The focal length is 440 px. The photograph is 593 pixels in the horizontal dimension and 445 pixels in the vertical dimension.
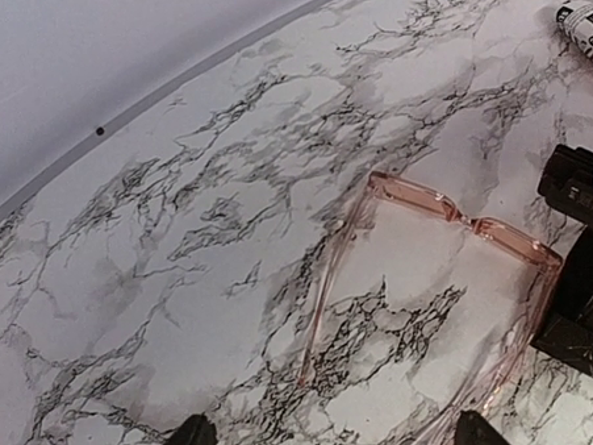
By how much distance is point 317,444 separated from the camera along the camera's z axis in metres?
0.26

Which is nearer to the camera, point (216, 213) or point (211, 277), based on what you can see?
point (211, 277)

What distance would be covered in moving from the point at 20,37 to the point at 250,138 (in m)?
0.23

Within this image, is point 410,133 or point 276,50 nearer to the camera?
point 410,133

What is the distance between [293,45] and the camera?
1.409 ft

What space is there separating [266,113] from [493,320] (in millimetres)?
257

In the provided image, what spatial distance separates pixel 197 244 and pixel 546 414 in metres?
0.28

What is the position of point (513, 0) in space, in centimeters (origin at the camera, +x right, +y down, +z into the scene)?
(24.9, -25.7, 42.7)

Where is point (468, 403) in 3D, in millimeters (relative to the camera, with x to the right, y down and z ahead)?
(109, 118, 256)

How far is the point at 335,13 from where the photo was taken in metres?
0.45

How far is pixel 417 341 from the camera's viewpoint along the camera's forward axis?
0.922 feet

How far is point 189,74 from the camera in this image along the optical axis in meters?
0.43

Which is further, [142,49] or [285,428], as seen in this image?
[142,49]

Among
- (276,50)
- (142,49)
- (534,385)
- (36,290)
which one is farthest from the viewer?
(276,50)

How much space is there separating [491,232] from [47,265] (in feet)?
1.21

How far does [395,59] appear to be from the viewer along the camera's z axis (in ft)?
1.32

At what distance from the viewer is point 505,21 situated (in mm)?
410

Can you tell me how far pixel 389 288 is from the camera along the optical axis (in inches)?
11.86

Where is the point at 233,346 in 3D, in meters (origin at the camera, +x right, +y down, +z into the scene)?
(-0.044, 0.086, 0.299)

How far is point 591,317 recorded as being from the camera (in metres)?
0.23

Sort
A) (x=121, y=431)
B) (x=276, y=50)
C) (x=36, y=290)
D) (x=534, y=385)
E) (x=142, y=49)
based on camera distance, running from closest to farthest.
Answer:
(x=534, y=385)
(x=121, y=431)
(x=36, y=290)
(x=142, y=49)
(x=276, y=50)

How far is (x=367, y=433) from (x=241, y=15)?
0.41 meters

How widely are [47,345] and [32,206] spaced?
0.14 metres
